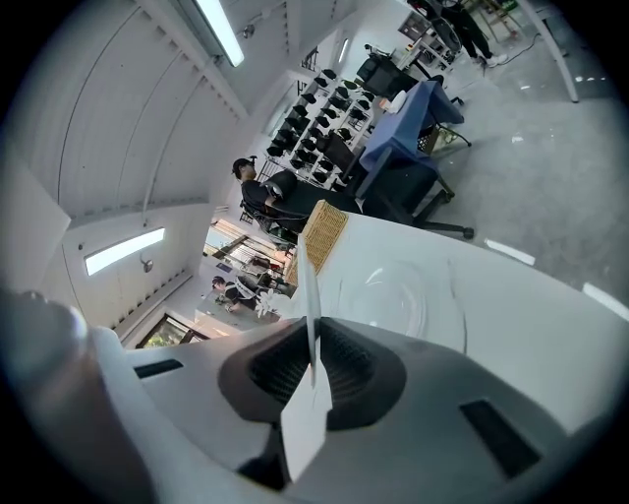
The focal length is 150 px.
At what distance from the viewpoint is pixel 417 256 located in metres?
0.17

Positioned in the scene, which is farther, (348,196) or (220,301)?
(220,301)

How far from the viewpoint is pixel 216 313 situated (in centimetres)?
228.6

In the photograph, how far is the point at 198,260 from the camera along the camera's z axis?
3099 mm

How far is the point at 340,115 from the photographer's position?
2184 mm

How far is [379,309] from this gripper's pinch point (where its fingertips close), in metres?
0.13

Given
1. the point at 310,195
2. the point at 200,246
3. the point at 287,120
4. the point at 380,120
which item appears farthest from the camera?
the point at 200,246

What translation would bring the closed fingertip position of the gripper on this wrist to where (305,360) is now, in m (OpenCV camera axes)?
(-0.002, 0.032, -0.013)

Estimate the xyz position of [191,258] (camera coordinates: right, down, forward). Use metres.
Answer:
(-3.152, 0.316, 3.051)

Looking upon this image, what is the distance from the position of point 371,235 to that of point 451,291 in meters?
0.20

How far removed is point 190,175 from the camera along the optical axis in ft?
6.53

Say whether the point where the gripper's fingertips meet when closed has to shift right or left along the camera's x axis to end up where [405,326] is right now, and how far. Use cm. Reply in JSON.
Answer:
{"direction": "right", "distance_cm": 10.5}

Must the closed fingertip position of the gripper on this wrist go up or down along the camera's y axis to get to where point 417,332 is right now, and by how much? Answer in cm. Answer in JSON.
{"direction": "down", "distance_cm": 3.5}

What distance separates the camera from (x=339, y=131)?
7.042 ft

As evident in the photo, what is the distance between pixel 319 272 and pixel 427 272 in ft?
1.23

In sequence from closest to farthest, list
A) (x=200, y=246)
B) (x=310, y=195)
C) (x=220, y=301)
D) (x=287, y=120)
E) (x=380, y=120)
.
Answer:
(x=310, y=195) → (x=380, y=120) → (x=287, y=120) → (x=220, y=301) → (x=200, y=246)

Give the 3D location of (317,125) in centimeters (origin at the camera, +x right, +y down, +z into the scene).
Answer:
(1.3, -210.0, 217.9)

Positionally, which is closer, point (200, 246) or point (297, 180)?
point (297, 180)

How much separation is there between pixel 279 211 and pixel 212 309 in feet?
8.90

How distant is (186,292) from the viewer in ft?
8.55

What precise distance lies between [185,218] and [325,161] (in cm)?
285.3

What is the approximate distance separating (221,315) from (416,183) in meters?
3.23

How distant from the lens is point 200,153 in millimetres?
1922

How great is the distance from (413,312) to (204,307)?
322.1 centimetres

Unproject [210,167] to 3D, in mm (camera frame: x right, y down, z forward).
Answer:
(-2158, -1580, 2427)

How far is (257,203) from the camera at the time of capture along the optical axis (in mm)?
787

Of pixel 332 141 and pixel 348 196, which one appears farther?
pixel 332 141
